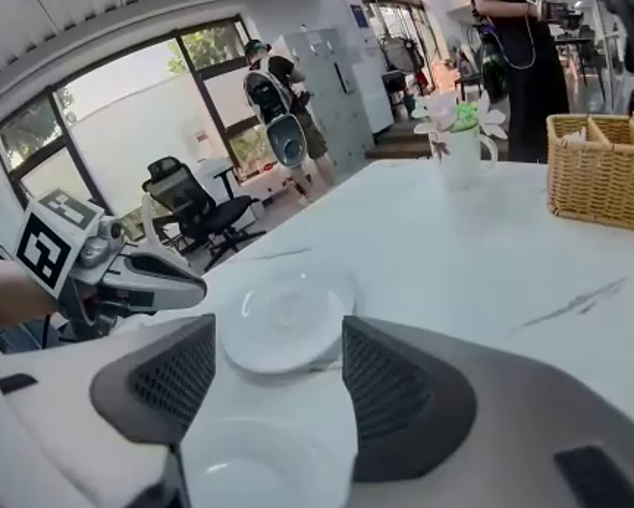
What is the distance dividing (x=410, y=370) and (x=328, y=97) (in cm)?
304.0

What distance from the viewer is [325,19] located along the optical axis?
2.17 m

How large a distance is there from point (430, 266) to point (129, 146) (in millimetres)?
2986

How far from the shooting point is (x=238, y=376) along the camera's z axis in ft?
0.66

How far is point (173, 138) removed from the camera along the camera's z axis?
6.668 feet

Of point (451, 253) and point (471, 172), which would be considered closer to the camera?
point (451, 253)

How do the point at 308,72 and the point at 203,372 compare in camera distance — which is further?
the point at 308,72

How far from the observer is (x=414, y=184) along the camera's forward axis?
389 millimetres

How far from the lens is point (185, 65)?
177.7cm

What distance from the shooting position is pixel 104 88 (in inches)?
53.62

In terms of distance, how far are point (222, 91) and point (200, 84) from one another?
0.30 metres

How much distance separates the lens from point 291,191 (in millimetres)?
2754

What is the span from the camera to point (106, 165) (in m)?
1.70

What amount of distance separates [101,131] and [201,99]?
4.256 feet

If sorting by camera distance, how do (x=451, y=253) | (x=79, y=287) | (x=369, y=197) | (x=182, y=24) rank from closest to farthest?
(x=79, y=287) < (x=451, y=253) < (x=369, y=197) < (x=182, y=24)

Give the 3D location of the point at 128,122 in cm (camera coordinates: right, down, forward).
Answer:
(-214.4, -145.1, 167.7)

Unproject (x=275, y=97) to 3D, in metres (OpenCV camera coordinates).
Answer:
(-0.316, -1.307, 1.546)

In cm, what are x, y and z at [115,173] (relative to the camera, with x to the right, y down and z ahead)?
(-231.0, -84.3, 179.0)

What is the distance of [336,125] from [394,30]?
8.808 feet

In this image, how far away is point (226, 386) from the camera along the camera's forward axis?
19.3cm

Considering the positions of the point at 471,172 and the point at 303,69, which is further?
the point at 303,69

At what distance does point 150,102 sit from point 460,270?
309.7 centimetres

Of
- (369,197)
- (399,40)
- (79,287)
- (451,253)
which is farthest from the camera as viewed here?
(399,40)
